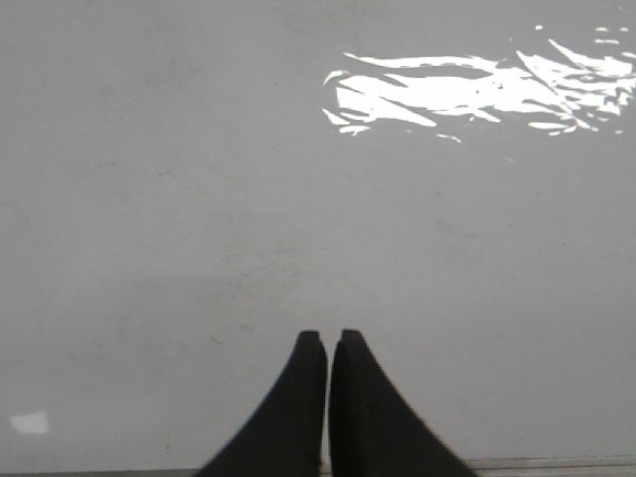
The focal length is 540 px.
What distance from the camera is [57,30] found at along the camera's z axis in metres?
0.238

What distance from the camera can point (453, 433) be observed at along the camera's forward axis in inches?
8.10

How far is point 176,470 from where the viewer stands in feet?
0.674

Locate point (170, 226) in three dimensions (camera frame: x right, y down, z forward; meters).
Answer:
(-0.060, -0.005, 0.223)

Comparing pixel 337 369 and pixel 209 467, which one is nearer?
pixel 209 467

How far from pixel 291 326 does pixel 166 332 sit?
0.049 metres

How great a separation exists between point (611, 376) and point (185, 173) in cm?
18.6

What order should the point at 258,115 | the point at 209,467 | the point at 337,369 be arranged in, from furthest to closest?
the point at 258,115 > the point at 337,369 > the point at 209,467

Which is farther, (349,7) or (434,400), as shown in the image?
(349,7)

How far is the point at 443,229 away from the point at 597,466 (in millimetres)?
103

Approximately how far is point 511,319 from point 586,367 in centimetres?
3.2

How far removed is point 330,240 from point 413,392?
0.220 ft

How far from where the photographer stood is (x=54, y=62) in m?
0.236

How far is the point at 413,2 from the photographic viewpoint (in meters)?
0.238

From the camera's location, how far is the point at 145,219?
8.82 inches

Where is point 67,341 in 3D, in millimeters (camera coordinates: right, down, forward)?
(-97, 40, 216)

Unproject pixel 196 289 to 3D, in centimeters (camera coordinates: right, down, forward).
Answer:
(-4.9, 2.0, 21.9)

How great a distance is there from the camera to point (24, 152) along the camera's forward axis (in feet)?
0.753

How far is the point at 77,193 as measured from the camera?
22.6 centimetres

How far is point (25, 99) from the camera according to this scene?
233 millimetres

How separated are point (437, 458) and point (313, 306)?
14.7cm

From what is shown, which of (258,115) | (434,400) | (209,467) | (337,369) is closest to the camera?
(209,467)
